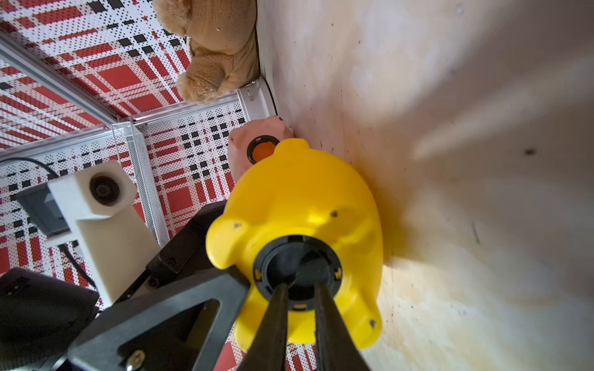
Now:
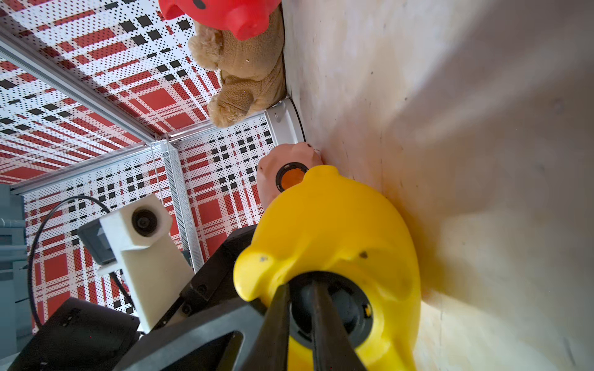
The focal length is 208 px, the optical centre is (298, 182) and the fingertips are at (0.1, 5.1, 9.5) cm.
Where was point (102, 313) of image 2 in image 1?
[56, 284]
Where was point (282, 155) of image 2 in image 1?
[253, 129]
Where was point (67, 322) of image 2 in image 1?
[12, 291]
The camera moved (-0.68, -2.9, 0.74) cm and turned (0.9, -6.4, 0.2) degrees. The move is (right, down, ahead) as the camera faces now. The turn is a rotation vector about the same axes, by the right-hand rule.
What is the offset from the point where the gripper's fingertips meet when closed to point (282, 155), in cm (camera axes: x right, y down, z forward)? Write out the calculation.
Match in image 1: (253, 129)
Lens distortion: small
With the camera's turn undone = (253, 129) rotated by (-0.9, 6.4, -0.2) degrees = (277, 133)
Parallax in y = 133 − 155 = -22 px
Pixels from centre = 133 − 182 = -49 px
Depth = (focal length × move down − pixels from centre × move ahead) / parallax = (208 × (-2.9) − (-49) × 0.74) / (-22) = (-603.2 − (-36.26)) / (-22) = -566.94 / (-22) = 25.8 cm
Right of the camera ≈ -2.0 cm
Down from the camera ≈ -3.0 cm
Offset = (right, down, depth) − fingertips = (-2.0, -3.0, 25.8) − (0.1, 5.1, 9.5) = (-2.1, -8.1, 16.3) cm
Would the fingertips close on that exact spot? no
